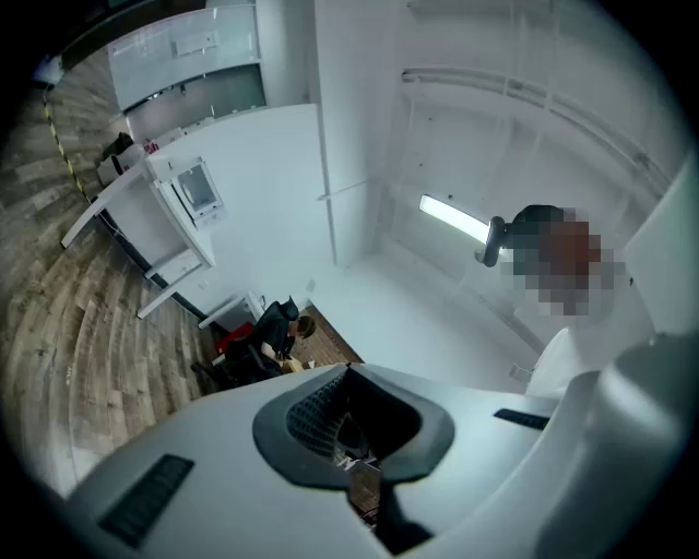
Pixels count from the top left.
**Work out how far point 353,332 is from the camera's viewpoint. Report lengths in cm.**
It's 255.5 cm away.

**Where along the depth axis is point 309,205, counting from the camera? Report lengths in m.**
Around 1.988 m.

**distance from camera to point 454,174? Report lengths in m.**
Roughly 1.831 m from the viewpoint.

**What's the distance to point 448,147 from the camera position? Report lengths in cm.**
That's 168.4 cm.

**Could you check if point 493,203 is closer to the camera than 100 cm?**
No.

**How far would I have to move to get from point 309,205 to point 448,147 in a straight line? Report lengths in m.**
Approximately 2.064 m.

